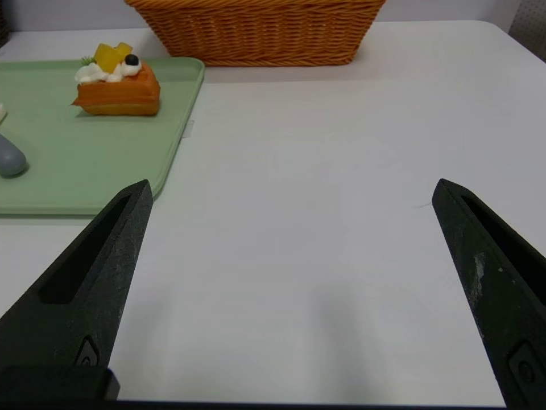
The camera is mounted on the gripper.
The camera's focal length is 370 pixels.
1. From where this photo was taken, how far away is pixel (240,228)? I need it in metres. A rough figure will do.
0.25 m
2. What's the distance from my viewpoint to pixel (220,169)? I need it in metres. A rough figure will do.
0.30 m
3. Give the depth of pixel (31,23) relative to the camera. I need it in metres. A rough figure will do.
0.56 m
4. Can you tell if pixel (520,197) is more than 0.7 m away from the camera? Return a boolean.
false
5. Pick the nearer of pixel (120,62) and pixel (287,192).
pixel (287,192)
